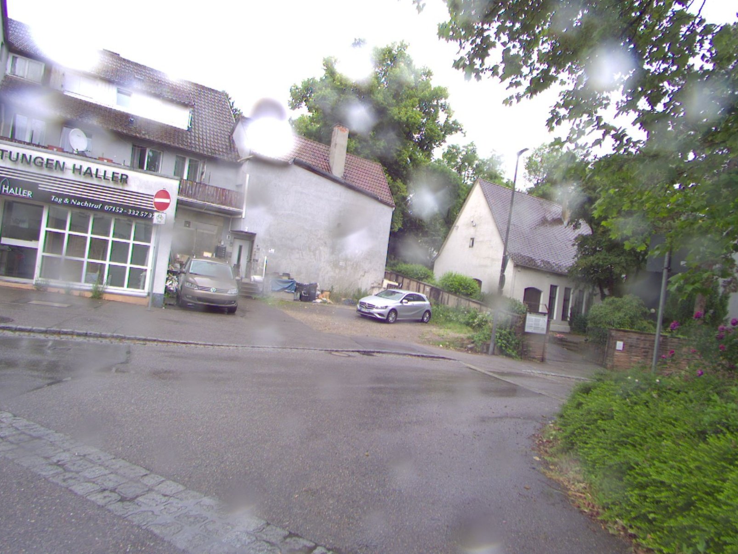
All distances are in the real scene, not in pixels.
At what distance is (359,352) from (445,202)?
50863mm

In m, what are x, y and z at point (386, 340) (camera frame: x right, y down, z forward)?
(0.66, 2.18, 16.27)

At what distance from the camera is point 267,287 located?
23.6m

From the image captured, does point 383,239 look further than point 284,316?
Yes

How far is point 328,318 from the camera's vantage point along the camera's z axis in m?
18.6

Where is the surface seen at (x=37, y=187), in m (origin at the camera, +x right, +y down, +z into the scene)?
(-8.90, -2.32, 12.64)

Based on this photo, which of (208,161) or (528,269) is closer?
(208,161)

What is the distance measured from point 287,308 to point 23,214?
1010cm

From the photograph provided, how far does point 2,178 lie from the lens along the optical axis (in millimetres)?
12893

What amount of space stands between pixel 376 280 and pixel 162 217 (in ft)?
56.3

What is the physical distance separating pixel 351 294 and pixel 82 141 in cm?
1520

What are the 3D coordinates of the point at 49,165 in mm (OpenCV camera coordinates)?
(-8834, -2957, 12998)

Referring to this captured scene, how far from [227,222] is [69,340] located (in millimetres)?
18409

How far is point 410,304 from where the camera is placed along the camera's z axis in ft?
68.5

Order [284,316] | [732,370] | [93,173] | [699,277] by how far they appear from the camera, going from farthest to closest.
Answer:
[284,316], [93,173], [732,370], [699,277]

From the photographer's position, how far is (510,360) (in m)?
17.5

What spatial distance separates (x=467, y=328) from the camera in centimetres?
2027

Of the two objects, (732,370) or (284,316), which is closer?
(732,370)

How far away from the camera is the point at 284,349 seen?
10.8 metres

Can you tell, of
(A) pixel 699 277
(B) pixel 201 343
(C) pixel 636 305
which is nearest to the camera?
(A) pixel 699 277

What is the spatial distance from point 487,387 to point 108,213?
36.1 feet

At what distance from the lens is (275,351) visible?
1047 centimetres

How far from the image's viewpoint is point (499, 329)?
19256mm
